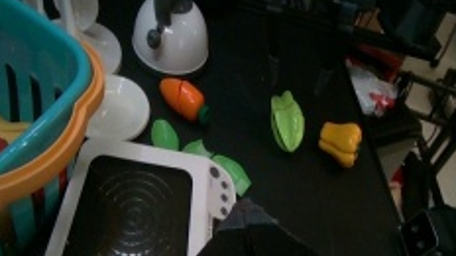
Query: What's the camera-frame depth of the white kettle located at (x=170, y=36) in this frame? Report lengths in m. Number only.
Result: 0.440
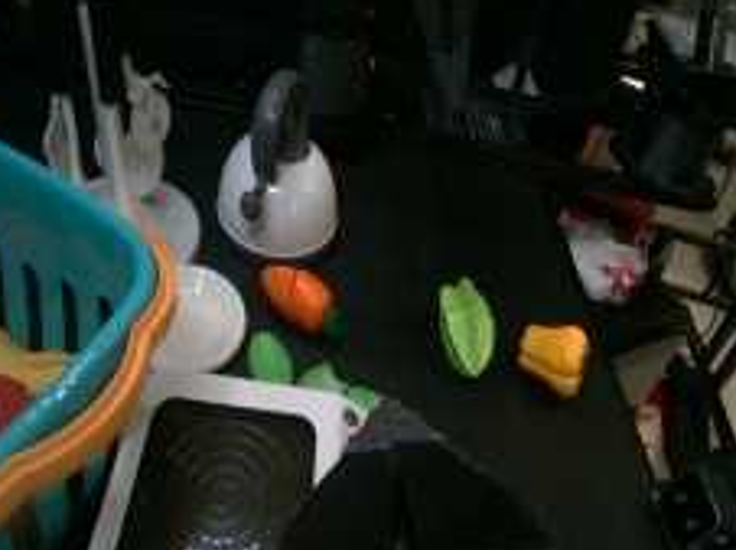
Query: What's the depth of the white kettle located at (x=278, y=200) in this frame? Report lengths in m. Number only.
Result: 0.460
